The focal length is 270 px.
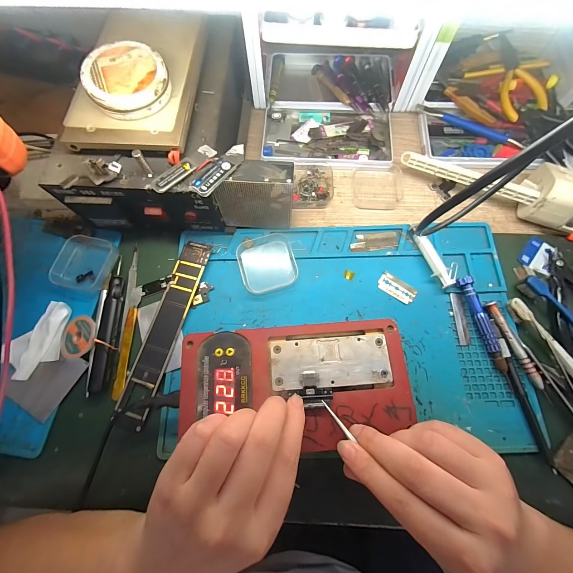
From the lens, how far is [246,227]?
334 mm

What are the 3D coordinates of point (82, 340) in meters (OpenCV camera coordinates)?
(-0.214, 0.056, 0.281)

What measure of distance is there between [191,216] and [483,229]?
13.50 inches

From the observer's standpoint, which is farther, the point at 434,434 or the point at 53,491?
the point at 53,491

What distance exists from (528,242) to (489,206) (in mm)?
63

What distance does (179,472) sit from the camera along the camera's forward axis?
0.515 feet

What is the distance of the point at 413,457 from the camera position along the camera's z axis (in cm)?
16.7

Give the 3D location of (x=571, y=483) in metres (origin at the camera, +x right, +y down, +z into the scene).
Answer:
(0.263, 0.182, 0.247)

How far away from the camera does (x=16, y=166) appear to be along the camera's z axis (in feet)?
0.657

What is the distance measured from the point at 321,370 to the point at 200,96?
12.16 inches

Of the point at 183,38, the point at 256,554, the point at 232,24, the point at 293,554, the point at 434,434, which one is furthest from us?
the point at 293,554

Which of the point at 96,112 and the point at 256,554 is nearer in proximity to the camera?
the point at 256,554

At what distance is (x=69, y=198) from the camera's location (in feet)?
0.888

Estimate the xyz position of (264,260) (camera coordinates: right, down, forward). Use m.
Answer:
(-0.026, -0.031, 0.319)

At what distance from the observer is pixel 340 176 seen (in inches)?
14.36

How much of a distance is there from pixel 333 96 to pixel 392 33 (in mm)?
96

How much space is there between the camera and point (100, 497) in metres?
0.253

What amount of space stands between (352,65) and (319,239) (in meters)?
0.297

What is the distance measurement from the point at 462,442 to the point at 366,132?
0.381m

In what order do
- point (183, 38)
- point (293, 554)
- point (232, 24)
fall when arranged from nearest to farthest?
point (183, 38) → point (232, 24) → point (293, 554)

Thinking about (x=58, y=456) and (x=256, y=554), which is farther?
(x=58, y=456)

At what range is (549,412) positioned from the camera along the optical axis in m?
0.264

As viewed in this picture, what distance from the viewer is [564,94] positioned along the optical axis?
357mm
